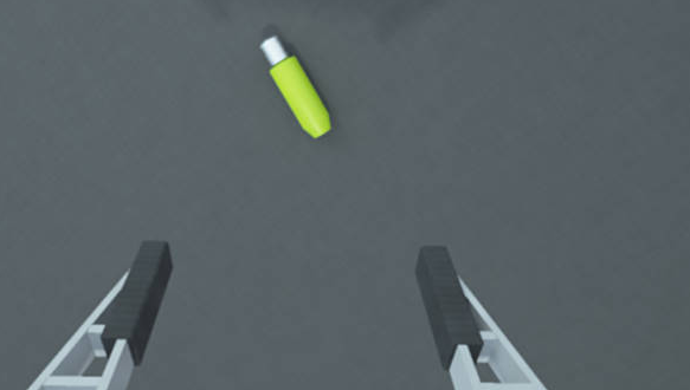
(1) Is it the case that point (313, 220) is closer to the camera than point (582, 18)?
Solution: no
(2) Determine the distance from point (23, 137) to the plug at (296, 88). Report lengths in millimeters. Digits only.
Solution: 171
(3) Compute the norm of the vector from point (582, 18) to point (640, 179). Report lengths in millimeters. Digits only.
Solution: 82
(4) How far does the plug at (296, 88) lie from the point of view of this shot? Report lengths in millimeters. Digits only.
Solution: 207
